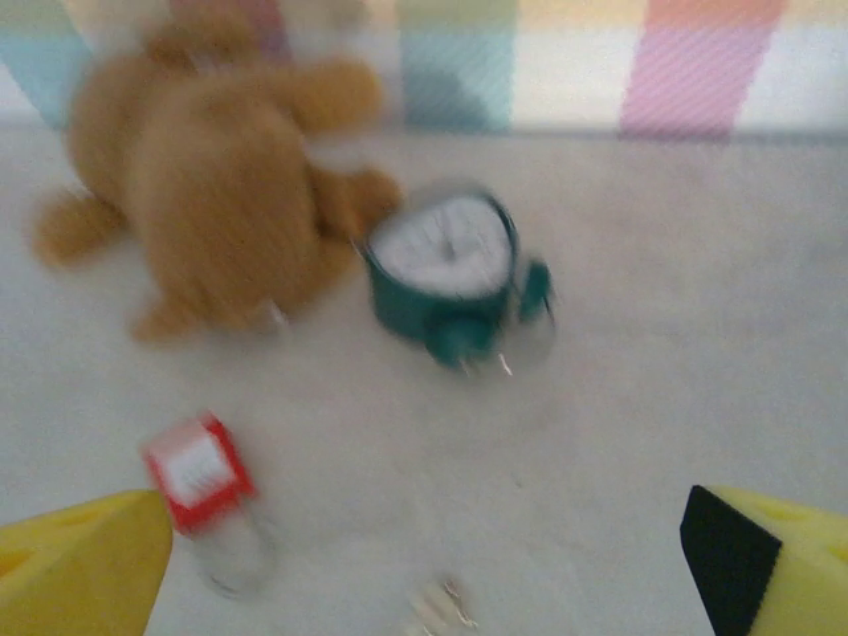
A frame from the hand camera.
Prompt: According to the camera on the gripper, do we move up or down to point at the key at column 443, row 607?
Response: Down

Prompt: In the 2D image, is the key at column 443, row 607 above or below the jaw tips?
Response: Below

